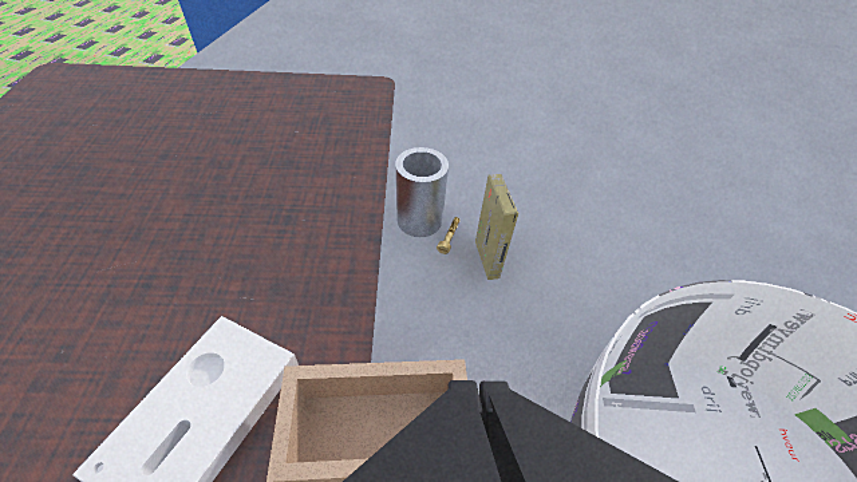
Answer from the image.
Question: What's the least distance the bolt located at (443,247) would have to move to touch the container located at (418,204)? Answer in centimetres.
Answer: 0.7 centimeters

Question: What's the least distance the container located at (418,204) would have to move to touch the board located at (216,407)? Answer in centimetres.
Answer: 11.8 centimeters

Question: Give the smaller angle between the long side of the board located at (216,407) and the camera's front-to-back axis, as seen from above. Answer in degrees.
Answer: 23°

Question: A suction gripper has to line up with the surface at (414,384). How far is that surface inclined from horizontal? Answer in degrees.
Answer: 90°

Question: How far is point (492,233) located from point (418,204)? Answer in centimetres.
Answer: 5.4 centimeters

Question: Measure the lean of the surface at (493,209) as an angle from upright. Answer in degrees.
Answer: 0°

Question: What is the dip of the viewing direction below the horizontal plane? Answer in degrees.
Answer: 49°

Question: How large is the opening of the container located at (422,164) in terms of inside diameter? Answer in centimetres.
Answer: 2.6 centimeters

